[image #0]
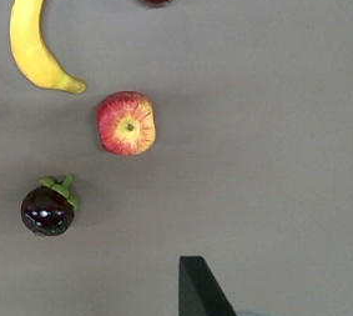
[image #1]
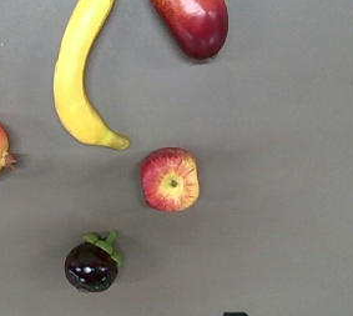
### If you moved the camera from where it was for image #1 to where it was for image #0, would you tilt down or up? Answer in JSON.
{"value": "down"}

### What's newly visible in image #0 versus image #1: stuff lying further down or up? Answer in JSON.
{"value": "down"}

